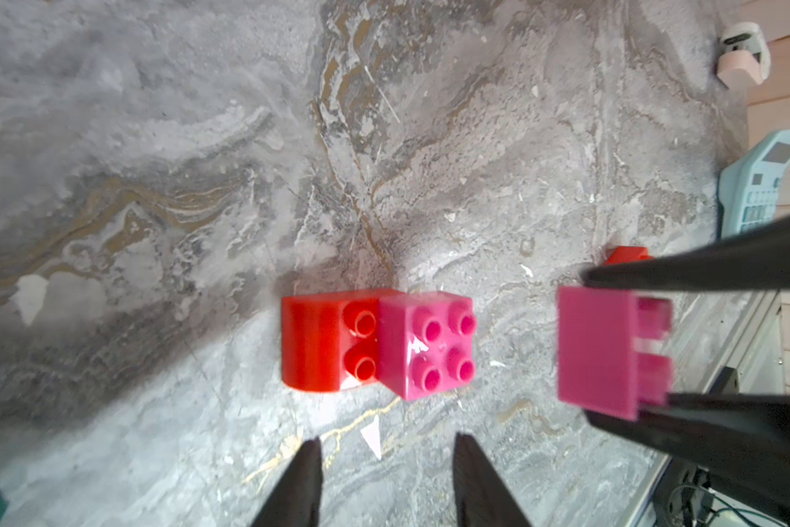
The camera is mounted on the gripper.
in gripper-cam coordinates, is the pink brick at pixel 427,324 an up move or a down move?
up
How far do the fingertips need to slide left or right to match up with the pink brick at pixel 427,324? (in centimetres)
right: 1.3
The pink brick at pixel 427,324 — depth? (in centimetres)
12.3
